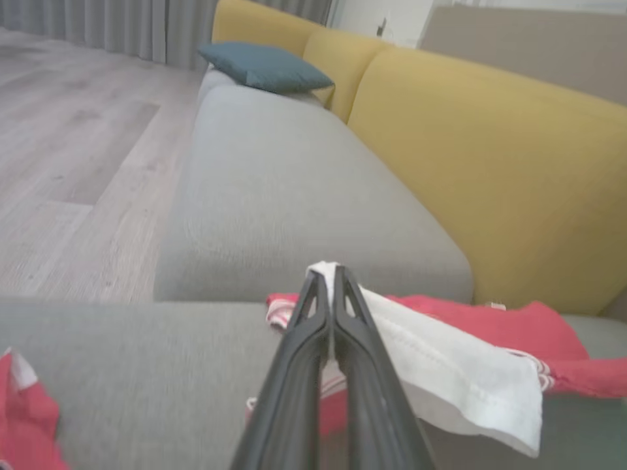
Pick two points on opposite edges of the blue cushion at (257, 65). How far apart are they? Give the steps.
Real size ≈ 63.7 cm
Edges: (199, 50), (333, 85)
Apparent size = √((333 − 199)² + (85 − 50)²) = 138 px
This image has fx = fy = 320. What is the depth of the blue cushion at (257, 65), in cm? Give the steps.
Depth = focal length × real size / apparent size = 320 × 63.7 / 138 = 147.7 cm
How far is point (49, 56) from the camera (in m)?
2.090
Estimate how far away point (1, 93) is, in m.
1.414
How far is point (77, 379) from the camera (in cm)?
22.0
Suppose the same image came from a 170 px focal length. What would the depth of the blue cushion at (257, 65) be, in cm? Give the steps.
Depth = focal length × real size / apparent size = 170 × 63.7 / 138 = 78.5 cm
